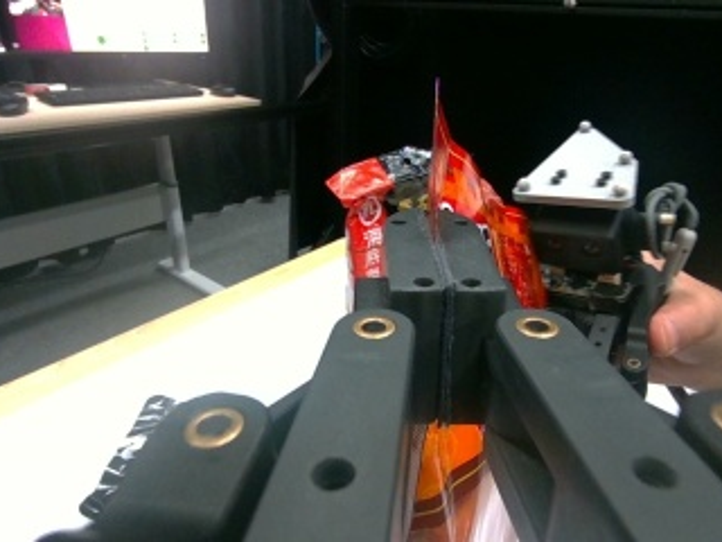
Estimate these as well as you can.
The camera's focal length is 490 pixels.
Depth of the spot at (186, 287) from the viewer?

1.98 m

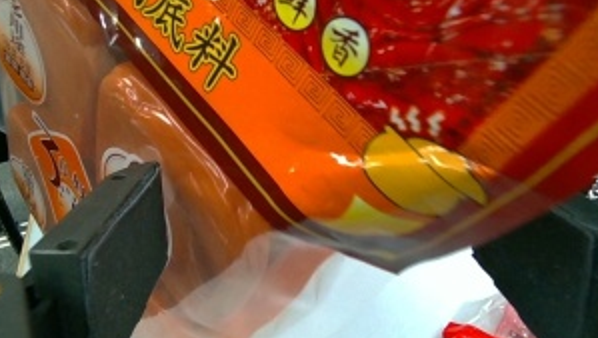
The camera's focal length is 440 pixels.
Depth of the spot at (119, 299) from the viewer?

0.08 m

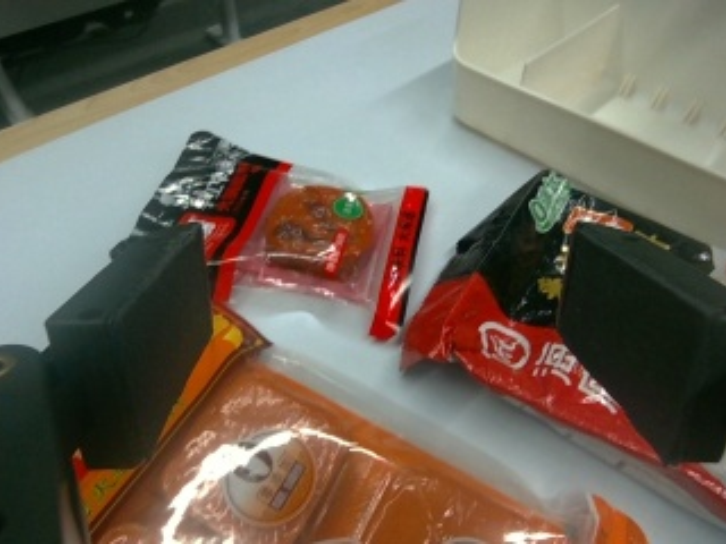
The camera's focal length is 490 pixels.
Depth of the spot at (296, 513) from the viewer?

0.17 m

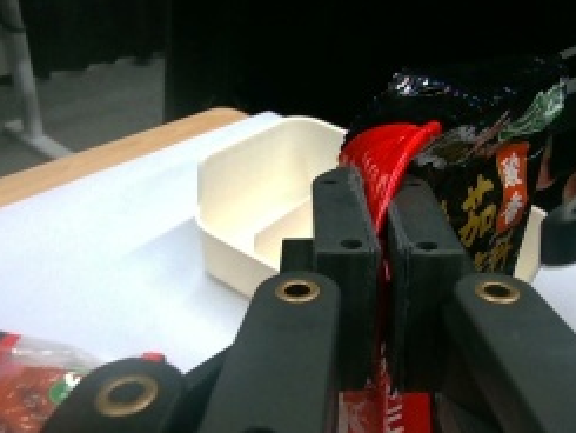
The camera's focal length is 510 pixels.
Depth of the spot at (565, 252) from the viewer?

0.17 m

